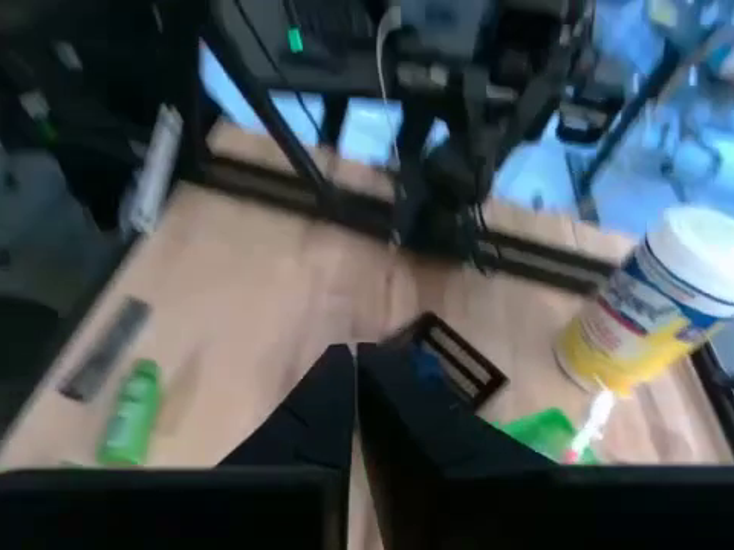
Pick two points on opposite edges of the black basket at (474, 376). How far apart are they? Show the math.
Actual size ≈ 11.3 cm
Opposite edges: (405, 327), (496, 392)
Size in the image = √((496 − 405)² + (392 − 327)²) = 112 px
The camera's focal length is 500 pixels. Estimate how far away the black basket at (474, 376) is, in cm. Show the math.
Depth = focal length × actual size ÷ size in the image = 500 × 11.3 ÷ 112 = 50.4 cm
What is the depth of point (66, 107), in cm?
74.6
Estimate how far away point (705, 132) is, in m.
3.255
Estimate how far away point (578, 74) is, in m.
0.368
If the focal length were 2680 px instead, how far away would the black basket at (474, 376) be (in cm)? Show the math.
Depth = focal length × actual size ÷ size in the image = 2680 × 11.3 ÷ 112 = 270.4 cm
